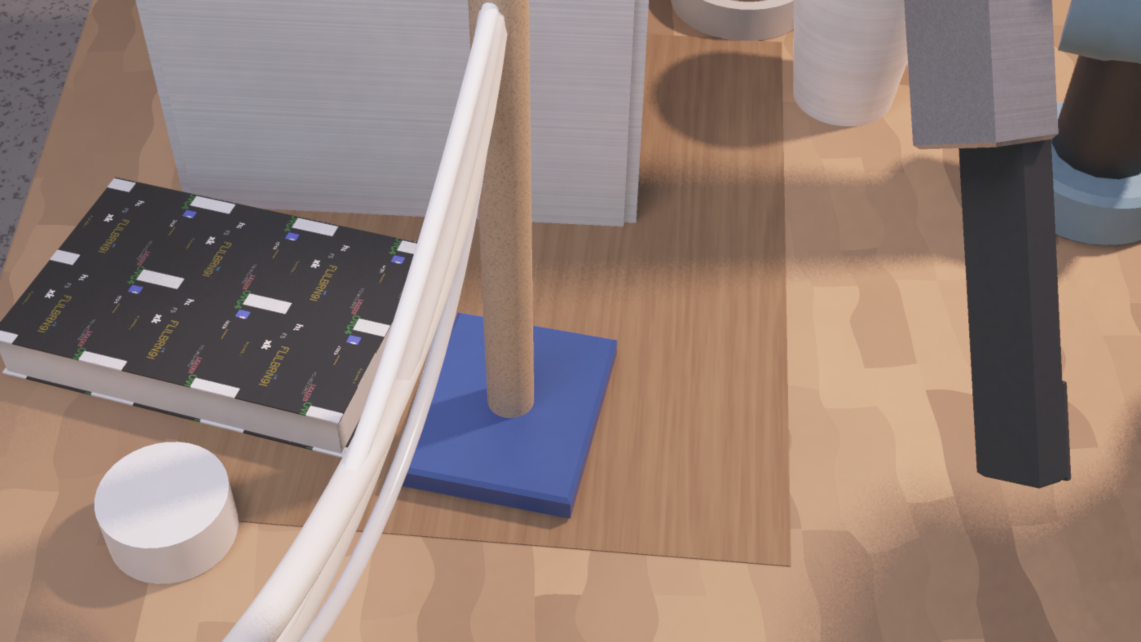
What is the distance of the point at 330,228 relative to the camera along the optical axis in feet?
2.521

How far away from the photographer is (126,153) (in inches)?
33.57

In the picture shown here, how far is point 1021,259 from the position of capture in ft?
1.003

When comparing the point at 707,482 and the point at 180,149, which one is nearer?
the point at 707,482

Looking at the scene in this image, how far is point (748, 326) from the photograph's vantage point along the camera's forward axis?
2.490ft

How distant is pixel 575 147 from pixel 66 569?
1.089 ft

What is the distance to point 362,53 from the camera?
736 millimetres

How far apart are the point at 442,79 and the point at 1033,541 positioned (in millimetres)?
369

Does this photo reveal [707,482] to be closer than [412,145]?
Yes

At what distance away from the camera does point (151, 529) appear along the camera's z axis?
632 mm

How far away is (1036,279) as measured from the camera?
0.306 meters

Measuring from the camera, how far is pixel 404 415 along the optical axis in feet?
2.343

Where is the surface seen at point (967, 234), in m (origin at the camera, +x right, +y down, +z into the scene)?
(0.087, -0.019, 0.317)

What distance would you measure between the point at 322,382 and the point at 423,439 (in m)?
0.057

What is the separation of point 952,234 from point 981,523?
7.88 inches

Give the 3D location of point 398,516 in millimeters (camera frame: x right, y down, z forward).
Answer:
(-80, 91, 672)

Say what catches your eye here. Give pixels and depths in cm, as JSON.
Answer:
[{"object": "cap", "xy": [167, 512], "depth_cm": 63.8}]

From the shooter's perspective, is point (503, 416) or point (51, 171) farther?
point (51, 171)
